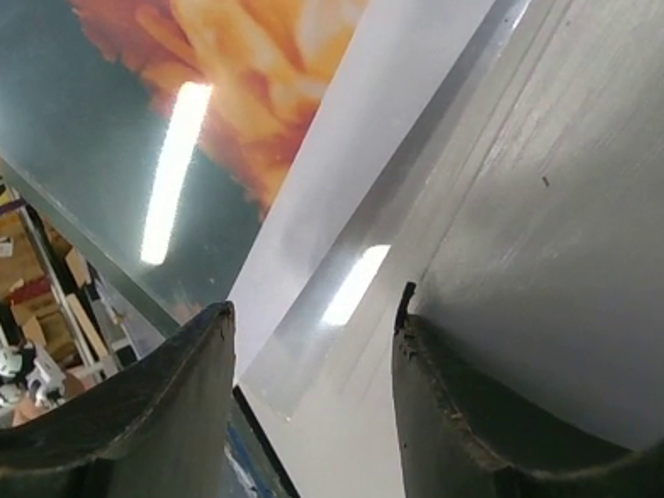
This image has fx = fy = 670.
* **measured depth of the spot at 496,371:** 12.7 centimetres
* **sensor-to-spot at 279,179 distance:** 14.3 centimetres
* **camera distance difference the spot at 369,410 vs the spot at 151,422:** 11.6 centimetres
